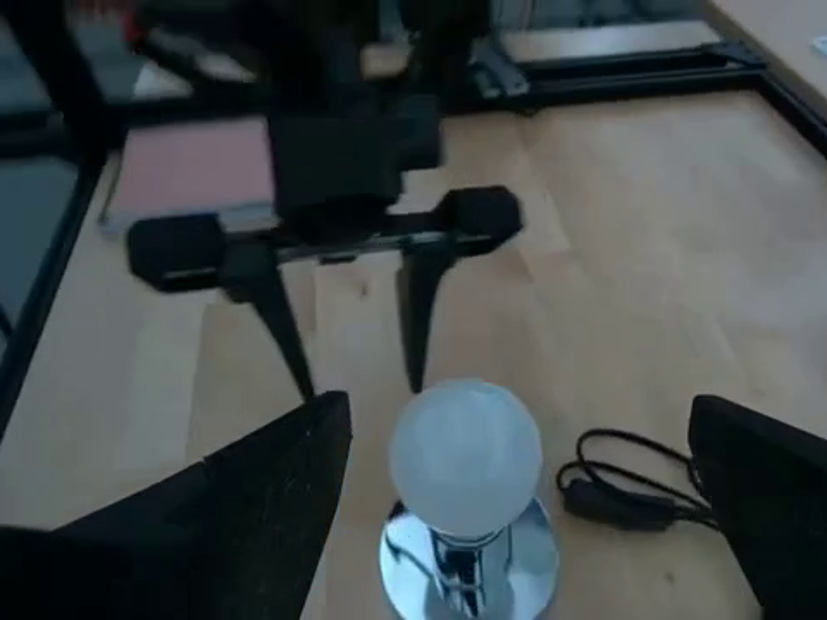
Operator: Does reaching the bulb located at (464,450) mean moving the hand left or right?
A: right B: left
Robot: B
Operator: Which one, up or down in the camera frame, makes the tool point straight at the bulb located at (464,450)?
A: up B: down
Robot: B
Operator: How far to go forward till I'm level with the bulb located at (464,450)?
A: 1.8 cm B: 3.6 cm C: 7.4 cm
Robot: C
